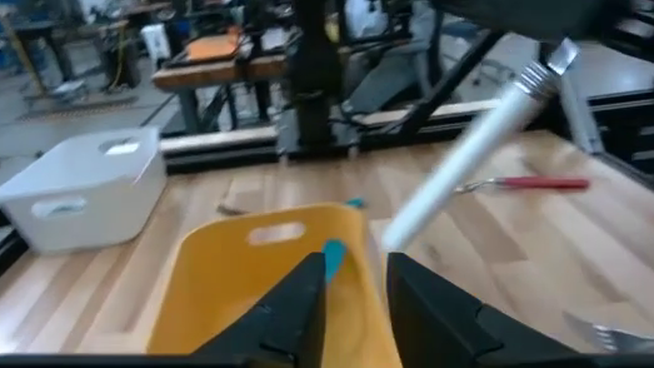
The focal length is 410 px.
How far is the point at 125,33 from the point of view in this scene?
204.73 inches

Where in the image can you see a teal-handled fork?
[333,259]

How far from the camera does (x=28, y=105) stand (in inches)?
190.49

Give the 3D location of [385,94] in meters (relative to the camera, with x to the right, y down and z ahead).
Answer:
(0.284, -0.431, 1.986)

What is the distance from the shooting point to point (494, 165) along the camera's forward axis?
54.9cm

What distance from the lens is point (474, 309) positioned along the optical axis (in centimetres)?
7.2

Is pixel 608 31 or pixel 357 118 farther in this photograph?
pixel 357 118

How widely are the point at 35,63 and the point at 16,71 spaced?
0.800 ft

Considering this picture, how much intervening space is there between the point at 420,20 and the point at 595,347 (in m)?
1.72

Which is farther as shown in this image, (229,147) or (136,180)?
(229,147)

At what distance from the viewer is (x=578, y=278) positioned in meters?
0.34

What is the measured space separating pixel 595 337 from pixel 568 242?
121 millimetres

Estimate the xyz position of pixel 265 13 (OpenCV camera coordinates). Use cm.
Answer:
(-24.7, -68.5, 165.2)

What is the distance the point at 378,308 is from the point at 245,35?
1553 millimetres

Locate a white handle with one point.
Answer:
(459,154)

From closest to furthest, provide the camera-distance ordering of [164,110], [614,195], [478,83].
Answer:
1. [614,195]
2. [478,83]
3. [164,110]

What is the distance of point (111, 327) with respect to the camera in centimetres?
34.4

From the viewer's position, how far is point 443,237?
415 mm

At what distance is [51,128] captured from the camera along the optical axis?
4076 millimetres
